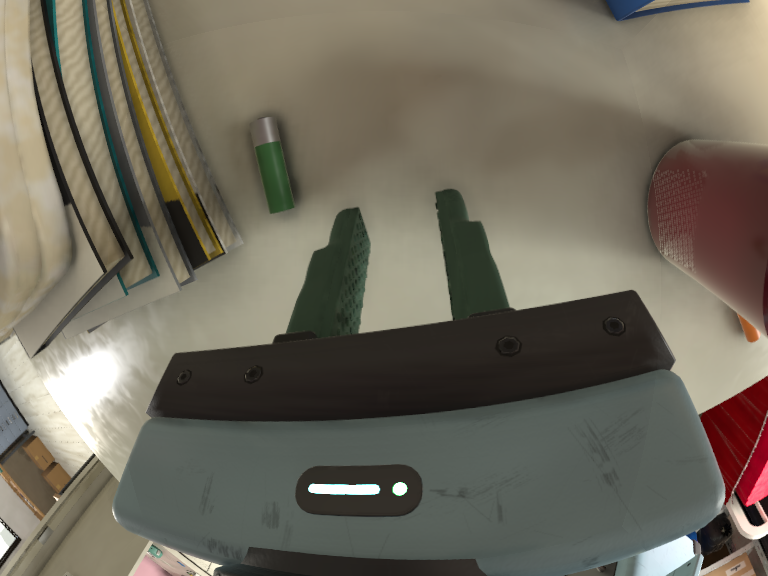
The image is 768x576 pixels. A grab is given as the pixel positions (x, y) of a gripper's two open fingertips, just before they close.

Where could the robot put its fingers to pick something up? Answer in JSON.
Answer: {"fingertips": [[259, 111], [297, 218]]}

